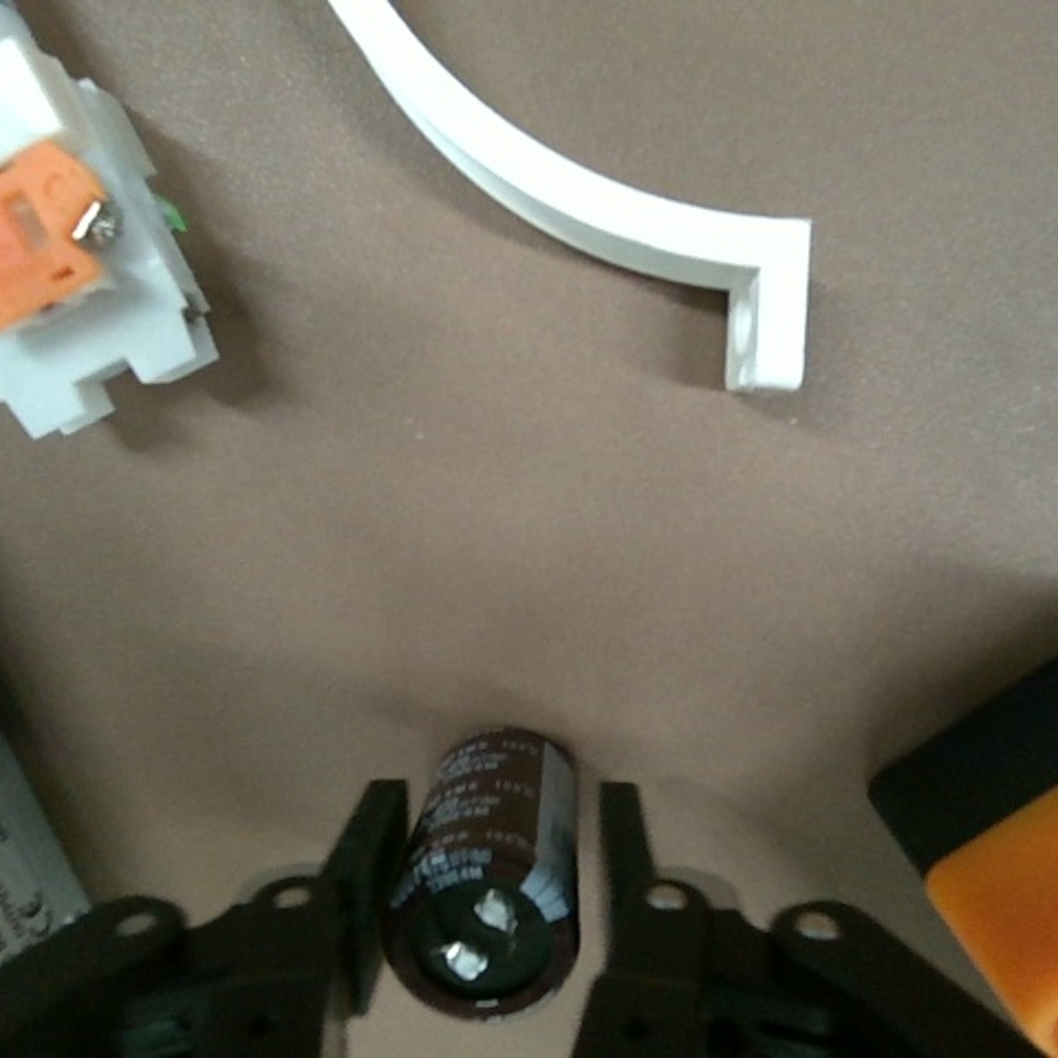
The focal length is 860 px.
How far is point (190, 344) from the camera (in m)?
0.132
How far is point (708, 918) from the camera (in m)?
0.114
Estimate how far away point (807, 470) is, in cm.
15.4
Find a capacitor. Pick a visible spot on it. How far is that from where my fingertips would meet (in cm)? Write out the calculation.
Where the fingertips would meet: pixel (499, 861), depth ≈ 16.4 cm
Capacitor: pixel (483, 884), depth ≈ 12.3 cm
Forward = object depth - fingertip depth = 12.3 - 16.4 = -4.1 cm
Right of the fingertips ≈ 0.0 cm
Down from the fingertips ≈ -1.2 cm
Distance = √(forward² + right² + down²) = √((-4.1)² + 0.0² + (-1.2)²) = 4.3 cm
